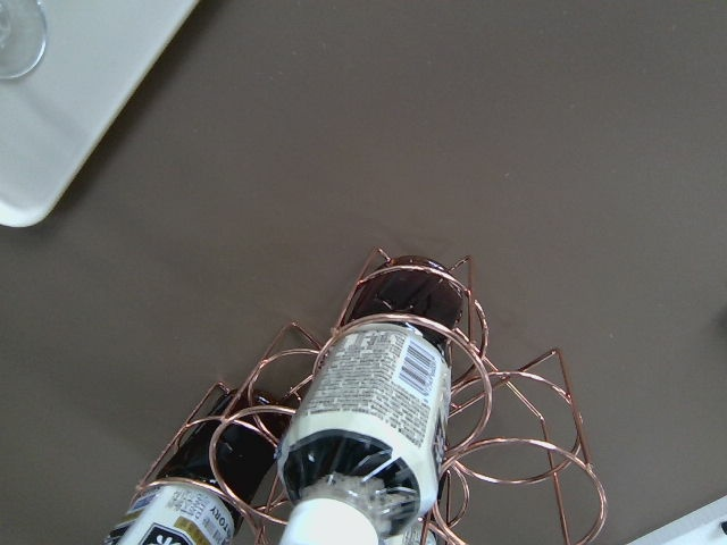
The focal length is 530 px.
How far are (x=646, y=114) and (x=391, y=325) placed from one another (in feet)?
0.679

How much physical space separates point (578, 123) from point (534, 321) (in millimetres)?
140

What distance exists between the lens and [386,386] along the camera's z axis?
0.683 feet

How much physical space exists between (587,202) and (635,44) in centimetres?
9.4

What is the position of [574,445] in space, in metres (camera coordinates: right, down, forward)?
(0.167, 0.140, 0.419)

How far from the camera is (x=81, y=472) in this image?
47.4 cm

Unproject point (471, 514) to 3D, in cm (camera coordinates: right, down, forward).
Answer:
(9.5, 21.6, 46.4)

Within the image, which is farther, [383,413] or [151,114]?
[151,114]

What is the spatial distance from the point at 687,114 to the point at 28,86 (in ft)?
1.323

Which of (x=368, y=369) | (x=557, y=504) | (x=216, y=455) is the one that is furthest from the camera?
(x=557, y=504)

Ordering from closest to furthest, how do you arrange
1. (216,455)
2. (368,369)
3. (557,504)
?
(368,369) → (216,455) → (557,504)

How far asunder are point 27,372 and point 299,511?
1.188ft

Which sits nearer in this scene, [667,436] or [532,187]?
[532,187]

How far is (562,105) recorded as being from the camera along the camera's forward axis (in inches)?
12.34

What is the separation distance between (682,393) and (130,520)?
39.0 centimetres

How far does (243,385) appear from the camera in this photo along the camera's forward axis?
0.408 meters

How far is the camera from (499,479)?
0.441m

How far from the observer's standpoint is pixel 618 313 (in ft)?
1.214

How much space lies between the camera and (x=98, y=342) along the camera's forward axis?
0.411m

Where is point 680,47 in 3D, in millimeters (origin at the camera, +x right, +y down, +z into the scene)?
(179, -127, 296)

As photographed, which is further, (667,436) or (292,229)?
(667,436)

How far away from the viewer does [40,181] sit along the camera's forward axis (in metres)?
0.354

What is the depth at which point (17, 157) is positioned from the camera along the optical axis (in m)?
0.348
